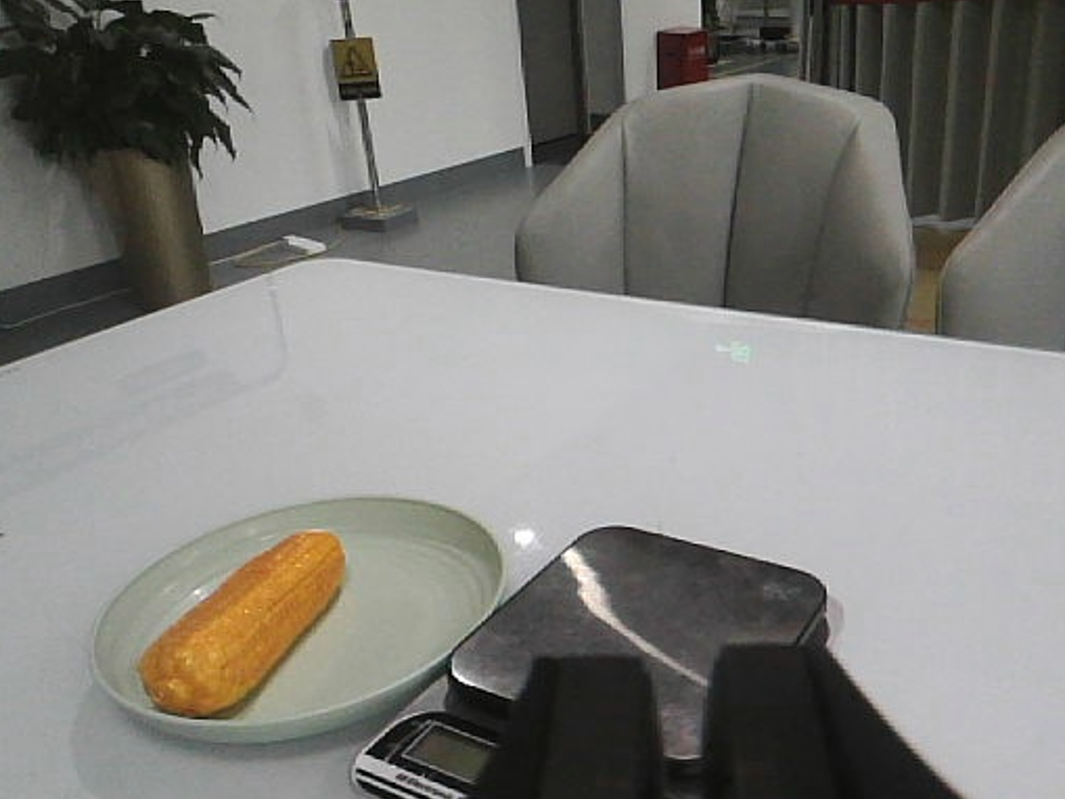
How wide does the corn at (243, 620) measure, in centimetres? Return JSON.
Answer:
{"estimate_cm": 4.6}
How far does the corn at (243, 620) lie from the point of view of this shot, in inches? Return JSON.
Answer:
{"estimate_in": 18.8}
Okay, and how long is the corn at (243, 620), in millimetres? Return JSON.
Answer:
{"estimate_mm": 122}
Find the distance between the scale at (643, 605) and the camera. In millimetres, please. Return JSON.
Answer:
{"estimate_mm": 478}
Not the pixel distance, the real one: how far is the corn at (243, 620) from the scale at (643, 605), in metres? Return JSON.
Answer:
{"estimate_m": 0.184}
